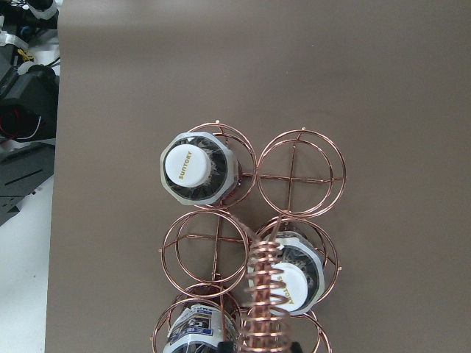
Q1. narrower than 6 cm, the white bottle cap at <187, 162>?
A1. Yes

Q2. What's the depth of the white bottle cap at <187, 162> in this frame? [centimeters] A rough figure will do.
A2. About 24 cm.

